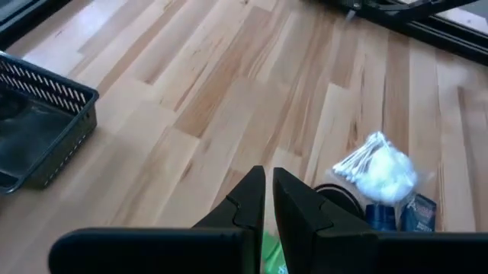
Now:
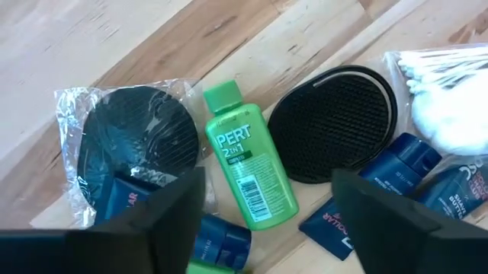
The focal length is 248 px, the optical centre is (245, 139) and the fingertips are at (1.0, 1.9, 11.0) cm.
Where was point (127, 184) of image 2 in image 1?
out of view
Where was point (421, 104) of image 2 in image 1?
[361, 186]
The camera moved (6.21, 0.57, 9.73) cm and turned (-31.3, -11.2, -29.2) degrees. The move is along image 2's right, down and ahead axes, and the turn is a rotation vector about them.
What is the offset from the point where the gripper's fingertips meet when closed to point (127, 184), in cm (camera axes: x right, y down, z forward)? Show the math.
In image 1: out of view, so can't triangulate
Estimated depth ≈ 15.7 cm
Right of the camera = (x - centre x) · depth / focal length = (127 - 245) · 15.7 / 248 = -7.5 cm
Down from the camera = (y - centre y) · depth / focal length = (184 - 139) · 15.7 / 248 = 2.8 cm
Offset = (right, down, depth) - fingertips = (-7.5, 2.8, 15.7) - (1.0, 1.9, 11.0) = (-8.5, 0.9, 4.7) cm
Between the fingers? no
